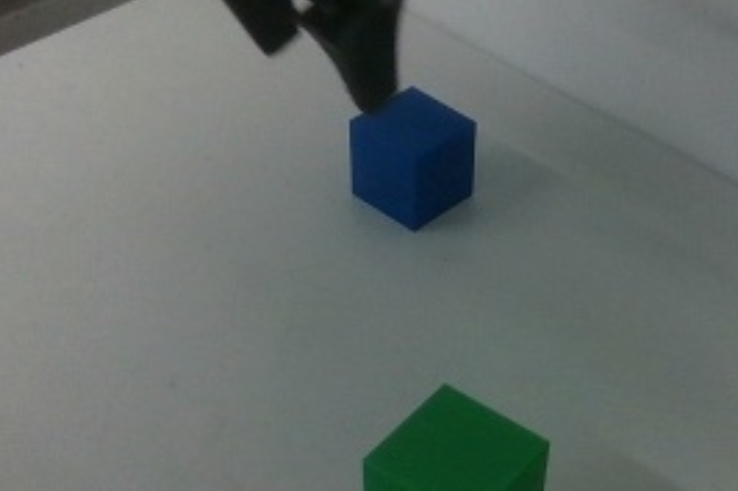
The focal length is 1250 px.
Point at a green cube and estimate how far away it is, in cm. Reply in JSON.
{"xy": [456, 467], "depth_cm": 45.6}
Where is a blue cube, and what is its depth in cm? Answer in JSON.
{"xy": [412, 140], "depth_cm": 68.3}
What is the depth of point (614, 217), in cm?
73.2
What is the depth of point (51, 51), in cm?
81.3
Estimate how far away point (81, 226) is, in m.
0.69
